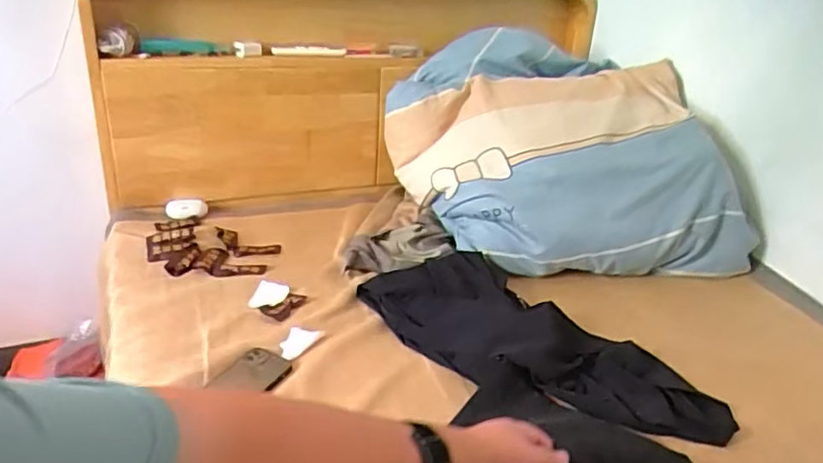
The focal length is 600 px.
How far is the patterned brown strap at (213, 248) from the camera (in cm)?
118.1
